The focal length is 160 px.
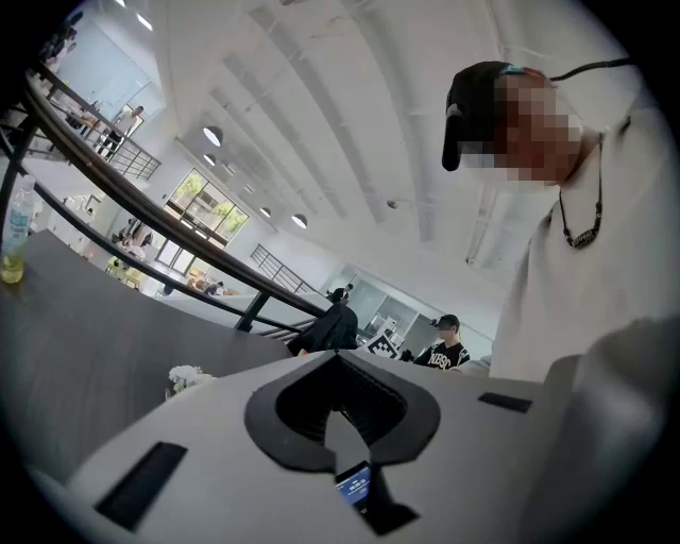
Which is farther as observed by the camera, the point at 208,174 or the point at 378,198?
the point at 208,174

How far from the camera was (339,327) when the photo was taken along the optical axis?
3.122 feet

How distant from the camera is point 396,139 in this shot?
181.6 centimetres

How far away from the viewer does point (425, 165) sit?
1896 mm

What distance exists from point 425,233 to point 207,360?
3.548 metres

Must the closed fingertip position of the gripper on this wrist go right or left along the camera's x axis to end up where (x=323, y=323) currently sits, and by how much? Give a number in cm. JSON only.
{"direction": "left", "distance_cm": 9.7}

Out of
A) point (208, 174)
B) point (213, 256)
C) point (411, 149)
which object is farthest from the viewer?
point (208, 174)

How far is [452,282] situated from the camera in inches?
129.80

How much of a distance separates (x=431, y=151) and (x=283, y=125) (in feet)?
8.990

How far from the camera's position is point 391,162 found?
2.184 m

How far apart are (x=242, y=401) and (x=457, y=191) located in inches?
111.26

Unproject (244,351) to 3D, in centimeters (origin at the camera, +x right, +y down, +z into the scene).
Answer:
(-38.2, 32.8, 56.0)

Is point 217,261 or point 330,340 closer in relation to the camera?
point 217,261

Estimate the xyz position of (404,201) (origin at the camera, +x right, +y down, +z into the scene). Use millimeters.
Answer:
(1210, -1284, 2701)

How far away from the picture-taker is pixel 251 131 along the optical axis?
2.753m

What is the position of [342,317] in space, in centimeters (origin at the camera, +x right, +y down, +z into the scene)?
(2.5, 29.3, 98.6)

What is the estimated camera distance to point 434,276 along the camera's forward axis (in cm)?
348.5

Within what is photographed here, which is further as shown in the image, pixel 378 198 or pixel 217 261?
pixel 378 198

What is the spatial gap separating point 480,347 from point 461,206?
2.809m

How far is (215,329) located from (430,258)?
4071 mm

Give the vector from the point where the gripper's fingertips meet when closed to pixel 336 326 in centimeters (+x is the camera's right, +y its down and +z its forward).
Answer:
(-2.2, 28.2, 81.8)

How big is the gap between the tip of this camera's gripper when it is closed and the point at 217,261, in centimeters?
68.8

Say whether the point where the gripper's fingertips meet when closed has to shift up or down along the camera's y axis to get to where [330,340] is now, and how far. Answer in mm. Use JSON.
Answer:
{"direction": "down", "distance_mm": 351}

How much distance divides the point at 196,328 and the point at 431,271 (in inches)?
163.17

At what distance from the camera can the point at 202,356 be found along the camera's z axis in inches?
14.76

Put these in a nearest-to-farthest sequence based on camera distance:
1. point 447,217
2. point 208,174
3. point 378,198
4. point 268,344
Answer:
point 268,344
point 447,217
point 378,198
point 208,174

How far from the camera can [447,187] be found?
194.3cm
